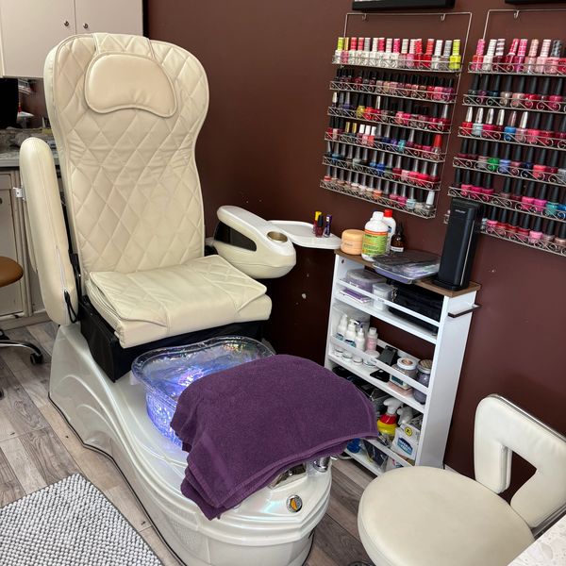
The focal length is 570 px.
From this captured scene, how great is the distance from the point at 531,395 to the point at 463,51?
3.64 ft

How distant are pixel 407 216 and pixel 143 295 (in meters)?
0.98

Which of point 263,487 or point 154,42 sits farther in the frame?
point 154,42

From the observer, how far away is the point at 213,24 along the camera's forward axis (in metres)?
2.74

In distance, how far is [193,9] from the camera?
284 centimetres

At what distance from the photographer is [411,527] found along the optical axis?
1.31 m

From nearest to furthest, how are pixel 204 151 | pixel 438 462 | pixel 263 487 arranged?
1. pixel 263 487
2. pixel 438 462
3. pixel 204 151

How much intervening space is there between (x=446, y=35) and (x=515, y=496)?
4.56 feet

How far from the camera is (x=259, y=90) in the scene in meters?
2.56

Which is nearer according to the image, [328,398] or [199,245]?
[328,398]

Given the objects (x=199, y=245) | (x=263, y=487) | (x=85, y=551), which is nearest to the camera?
(x=263, y=487)

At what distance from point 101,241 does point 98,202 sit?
0.49 ft

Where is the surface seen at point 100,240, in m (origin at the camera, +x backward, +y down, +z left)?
(-2.15, -0.16, 0.69)

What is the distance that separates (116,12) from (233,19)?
2.59 feet

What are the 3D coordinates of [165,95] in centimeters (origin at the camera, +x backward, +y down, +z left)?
(-215, -71, 45)

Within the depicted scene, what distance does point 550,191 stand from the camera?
5.28 ft

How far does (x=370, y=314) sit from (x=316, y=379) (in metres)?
0.67

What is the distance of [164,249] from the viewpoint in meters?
2.33

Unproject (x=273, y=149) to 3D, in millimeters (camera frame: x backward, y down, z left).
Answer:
(-2564, -605, 45)

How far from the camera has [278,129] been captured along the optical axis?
2.51 metres

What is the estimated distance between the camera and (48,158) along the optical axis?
1924 mm

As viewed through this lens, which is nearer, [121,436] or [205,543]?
[205,543]

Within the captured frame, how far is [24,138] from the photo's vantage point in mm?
3008
